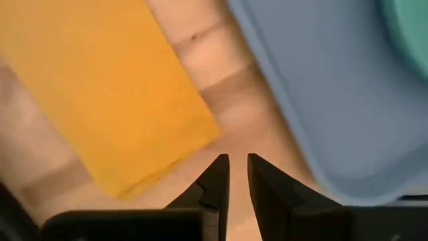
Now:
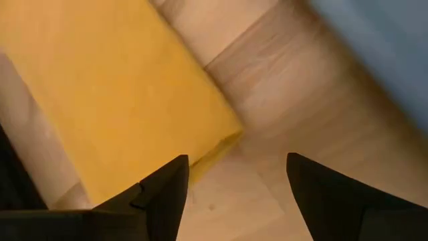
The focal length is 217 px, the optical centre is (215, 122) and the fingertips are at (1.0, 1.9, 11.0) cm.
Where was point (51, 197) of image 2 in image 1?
[16, 183]
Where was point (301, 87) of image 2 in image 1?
[251, 113]
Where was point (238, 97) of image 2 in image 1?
[218, 113]
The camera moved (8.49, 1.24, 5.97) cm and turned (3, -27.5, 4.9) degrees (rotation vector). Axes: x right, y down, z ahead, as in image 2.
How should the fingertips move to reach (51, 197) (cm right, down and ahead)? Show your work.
Match in image 1: (16, 183)
Lens distortion: small
Corrected for the turn = (16, 183) rotated by (-3, 27.5, -4.9) degrees = (160, 189)
Parallax in x = 160 - 51 = 109 px
Pixels from centre = 160 - 215 = -55 px
Depth = (focal length * move right - pixels from centre * move ahead) / parallax = (217 * 8.49 - (-55) * 5.97) / 109 = (1842.33 - (-328.35)) / 109 = 2170.68 / 109 = 19.9 cm
Right of the camera ~ -15.2 cm
Down from the camera ~ 6.9 cm
From the fingertips = (right, down, depth) - fingertips = (-15.2, 6.9, 19.9) - (1.0, 1.9, 11.0) = (-16.2, 5.0, 8.9) cm
Between the fingers? no
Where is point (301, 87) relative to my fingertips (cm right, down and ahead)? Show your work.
Match in image 1: (251, 113)
Lens distortion: small
Corrected for the turn = (251, 113) rotated by (-3, 27.5, -4.9) degrees = (377, 115)
Parallax in x = 377 - 301 = 76 px
Pixels from centre = 377 - 215 = 162 px
Depth = (focal length * move right - pixels from centre * move ahead) / parallax = (217 * 8.49 - 162 * 5.97) / 76 = (1842.33 - 967.14) / 76 = 875.19 / 76 = 11.5 cm
Right of the camera = (x - centre x) * depth / focal length = (301 - 215) * 11.5 / 217 = 4.6 cm
Down from the camera = (y - centre y) * depth / focal length = (87 - 122) * 11.5 / 217 = -1.9 cm
From the fingertips = (right, down, depth) - fingertips = (4.6, -1.9, 11.5) - (1.0, 1.9, 11.0) = (3.6, -3.8, 0.5) cm
Between the fingers? no
